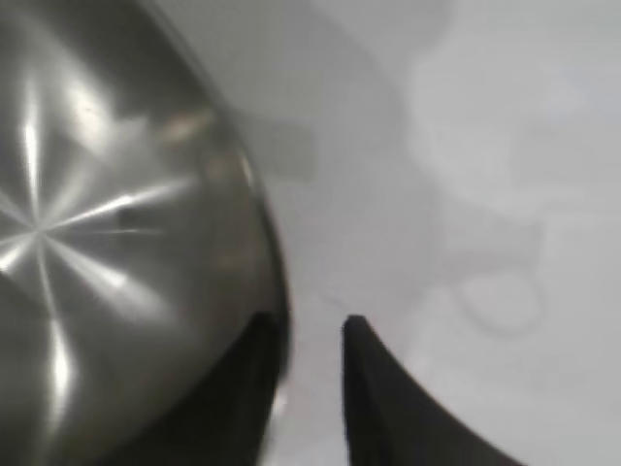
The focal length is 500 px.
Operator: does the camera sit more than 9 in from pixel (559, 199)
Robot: yes
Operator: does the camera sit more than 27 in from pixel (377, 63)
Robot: no
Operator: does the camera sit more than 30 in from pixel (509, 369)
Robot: no
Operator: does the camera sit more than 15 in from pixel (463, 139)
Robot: no
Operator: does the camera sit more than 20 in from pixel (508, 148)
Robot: no
